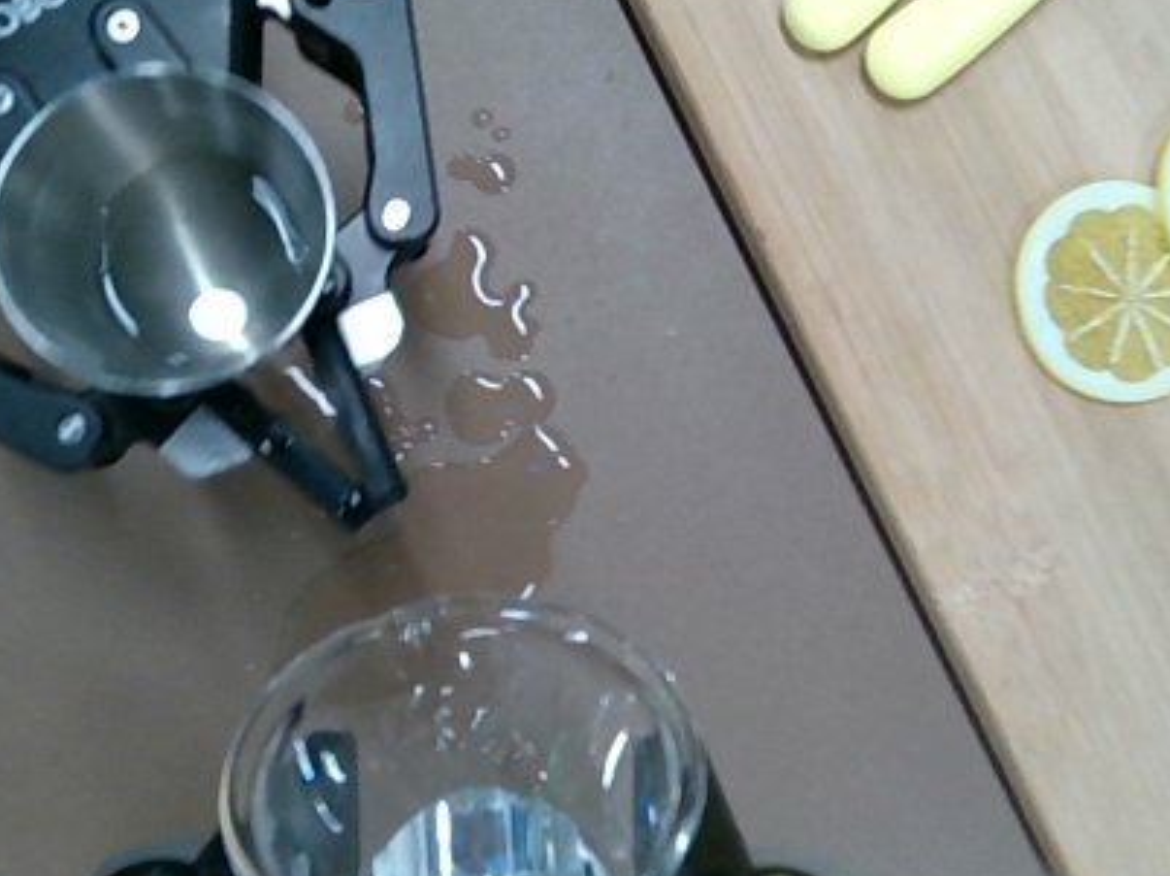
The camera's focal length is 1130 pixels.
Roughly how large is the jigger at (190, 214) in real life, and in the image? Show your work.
True size ≈ 4.9 cm
Endpoints: (1, 309), (316, 152)
Size in the image = sqrt((316 - 1)^2 + (309 - 152)^2) = 352 px
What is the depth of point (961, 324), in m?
0.297
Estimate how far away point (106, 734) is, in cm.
30.5
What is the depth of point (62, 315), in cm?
16.6
